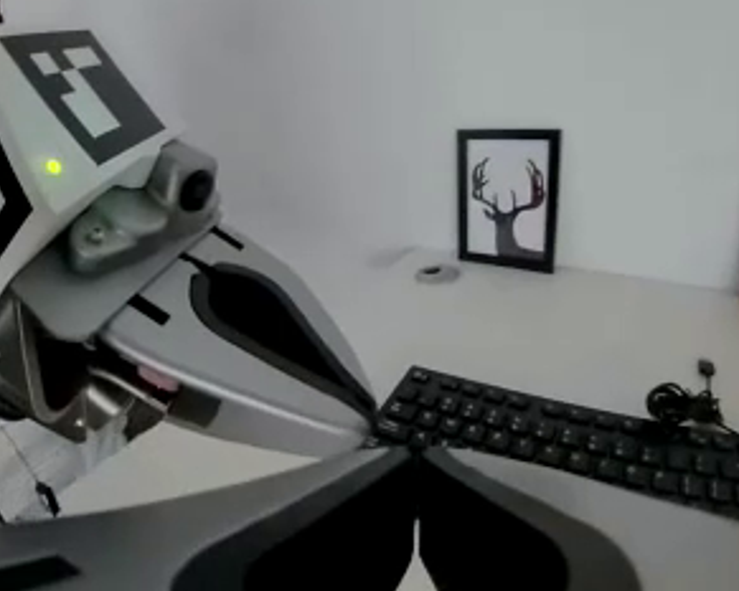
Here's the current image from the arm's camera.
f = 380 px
Taking 20 centimeters as the threshold, is the spot at (x=130, y=457) beyond it from the camera?
Answer:
yes
Of the keyboard seen at (x=689, y=465) and the spot at (x=417, y=369), is the latter farther from the camera?
Answer:
yes
Answer this for the image: the spot at (x=110, y=298) closer to the camera than the spot at (x=648, y=219)?
Answer:
yes
From where this photo was taken, how far away is the spot at (x=425, y=13)?
Answer:
46.9 centimeters or so.
Depth estimate for the spot at (x=577, y=158), please.
Answer:
Close to 44.0 centimeters.
Distance from camera to the spot at (x=311, y=105): does it exceed 200 centimeters?
Answer:
no
Based on this photo, what's the distance between the spot at (x=311, y=105) and the keyboard seen at (x=689, y=465)?
Answer:
Just about 75.4 centimeters.
